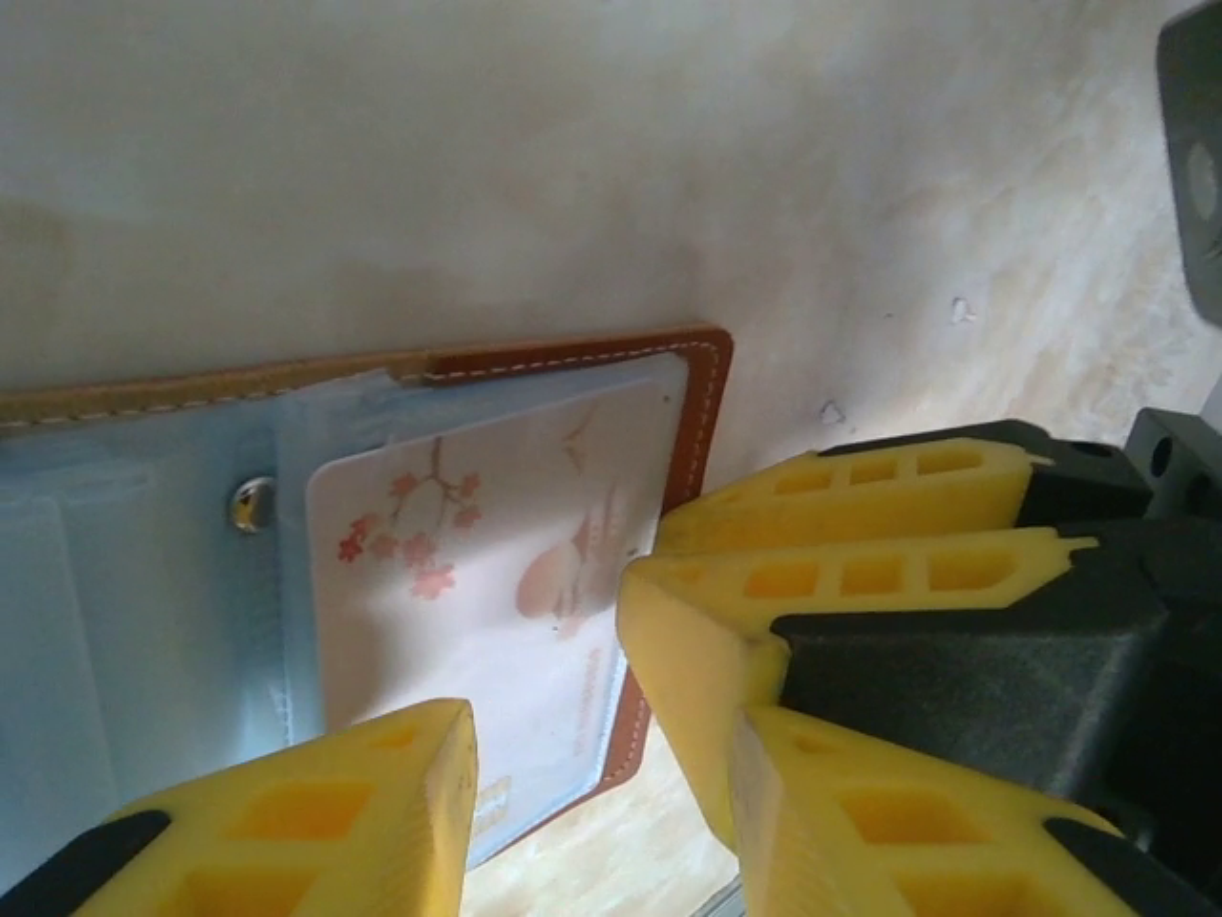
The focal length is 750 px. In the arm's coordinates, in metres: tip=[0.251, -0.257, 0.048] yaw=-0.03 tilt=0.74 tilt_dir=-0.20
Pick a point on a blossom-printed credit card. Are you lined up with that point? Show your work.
Blossom-printed credit card: pixel (472, 549)
Going straight down, the gripper lands at: (487, 628)
Error right in the image ~ 0.000 m
Error up in the image ~ 0.014 m
Image right, in the arm's axes = (cos(yaw), sin(yaw)) = (cos(-0.03), sin(-0.03)) = (1.000, -0.030)
Image up, in the arm's axes = (-sin(yaw), cos(yaw)) = (0.030, 1.000)
Move = error right * image right + error up * image up = 0.000 * (1.000, -0.030) + 0.014 * (0.030, 1.000) = (0.000, 0.014) m
Goal = tip + move = (0.251, -0.257) + (0.000, 0.014) = (0.251, -0.243) m
Distance to move = sqrt(0.000**2 + 0.014**2) = 0.014 m
Lined up (within 0.02 m)? 0.014 < 0.02, so yes
